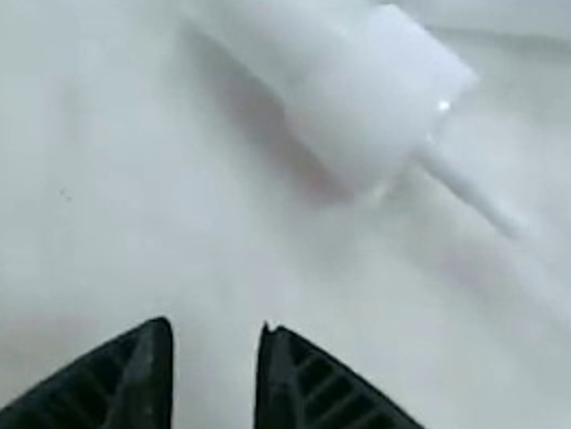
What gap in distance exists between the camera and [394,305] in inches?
5.82

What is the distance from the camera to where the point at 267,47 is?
0.469 ft

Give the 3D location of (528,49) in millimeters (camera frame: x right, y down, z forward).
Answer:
(37, -25, 156)

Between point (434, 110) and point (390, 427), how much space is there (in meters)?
0.043

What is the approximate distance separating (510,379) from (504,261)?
0.057ft

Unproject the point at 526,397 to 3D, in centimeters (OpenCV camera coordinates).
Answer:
(3.5, 2.7, 14.4)

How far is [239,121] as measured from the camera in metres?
0.155

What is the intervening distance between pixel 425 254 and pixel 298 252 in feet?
0.063

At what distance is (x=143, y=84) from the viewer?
0.517 ft

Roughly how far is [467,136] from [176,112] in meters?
0.045

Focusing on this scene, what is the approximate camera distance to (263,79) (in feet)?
0.479

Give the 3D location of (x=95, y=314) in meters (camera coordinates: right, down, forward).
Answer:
(-0.029, 0.015, 0.149)

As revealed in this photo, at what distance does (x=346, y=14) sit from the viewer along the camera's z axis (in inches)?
5.53

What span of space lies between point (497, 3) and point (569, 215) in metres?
0.033

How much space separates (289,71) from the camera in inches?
5.55

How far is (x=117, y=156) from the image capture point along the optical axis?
155mm

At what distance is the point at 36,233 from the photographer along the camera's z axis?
0.500ft
